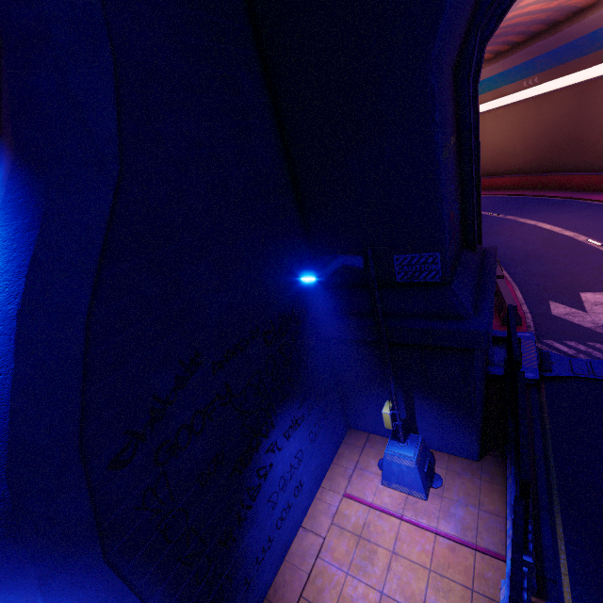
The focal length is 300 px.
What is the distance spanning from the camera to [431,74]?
4.65 m

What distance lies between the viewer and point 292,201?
665 cm

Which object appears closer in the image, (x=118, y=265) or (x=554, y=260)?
(x=118, y=265)

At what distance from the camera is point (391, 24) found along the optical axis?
460 cm

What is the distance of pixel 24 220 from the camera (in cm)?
281

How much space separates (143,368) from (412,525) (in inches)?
251

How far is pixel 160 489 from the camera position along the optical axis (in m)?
4.15

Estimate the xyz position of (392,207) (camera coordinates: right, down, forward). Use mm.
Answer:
(1772, -1827, 5875)

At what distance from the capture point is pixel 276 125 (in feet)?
20.3

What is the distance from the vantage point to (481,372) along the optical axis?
25.2ft

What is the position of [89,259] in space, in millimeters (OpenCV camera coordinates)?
(-2207, -438, 3146)

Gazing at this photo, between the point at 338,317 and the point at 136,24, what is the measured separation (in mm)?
5916

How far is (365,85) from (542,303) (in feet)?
39.6

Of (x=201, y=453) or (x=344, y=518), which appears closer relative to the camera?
(x=201, y=453)

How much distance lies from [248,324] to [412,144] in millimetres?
4277

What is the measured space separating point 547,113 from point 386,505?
110 feet

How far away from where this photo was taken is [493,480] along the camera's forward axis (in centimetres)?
677

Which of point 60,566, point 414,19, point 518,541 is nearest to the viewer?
point 60,566

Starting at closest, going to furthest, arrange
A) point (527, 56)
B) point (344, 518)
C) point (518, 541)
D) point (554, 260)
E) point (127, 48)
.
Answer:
point (518, 541) < point (127, 48) < point (344, 518) < point (554, 260) < point (527, 56)

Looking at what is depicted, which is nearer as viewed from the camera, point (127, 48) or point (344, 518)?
point (127, 48)

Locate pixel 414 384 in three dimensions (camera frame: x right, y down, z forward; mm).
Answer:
(2656, 1967, 7113)

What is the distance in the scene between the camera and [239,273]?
17.6 ft

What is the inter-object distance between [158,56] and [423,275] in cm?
566
